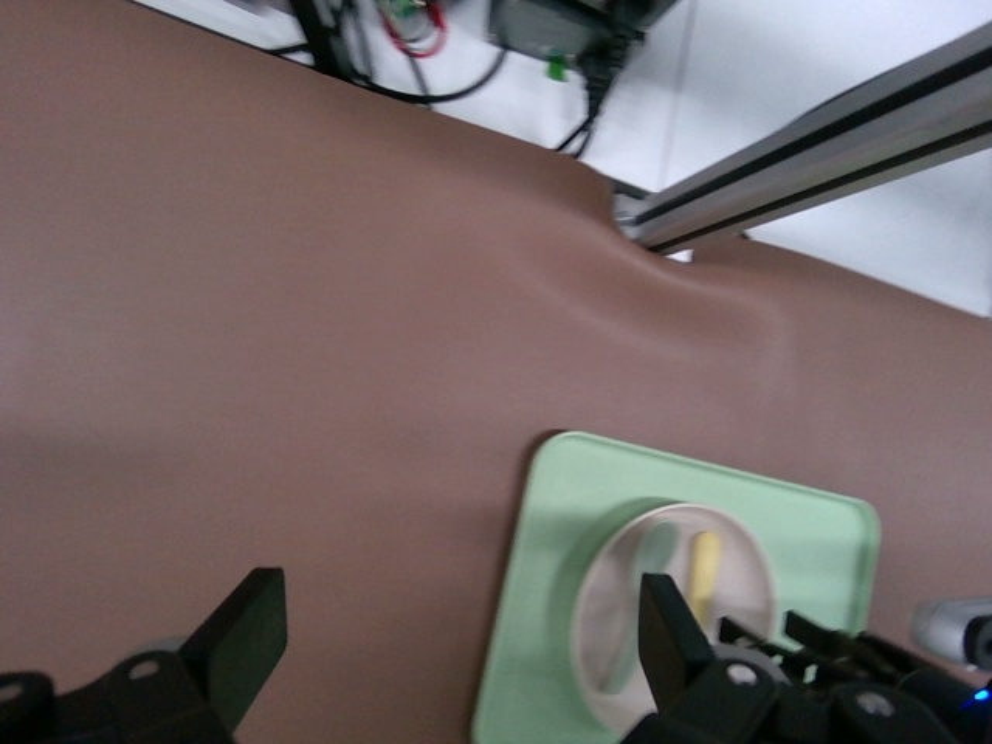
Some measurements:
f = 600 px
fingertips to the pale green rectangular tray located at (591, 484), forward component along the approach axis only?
Approximately 12.7 inches

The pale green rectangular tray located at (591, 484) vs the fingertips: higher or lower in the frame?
Higher

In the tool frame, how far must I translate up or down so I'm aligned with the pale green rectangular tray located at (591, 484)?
2.1 inches down

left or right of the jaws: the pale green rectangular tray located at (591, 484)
Right

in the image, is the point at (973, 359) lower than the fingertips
No

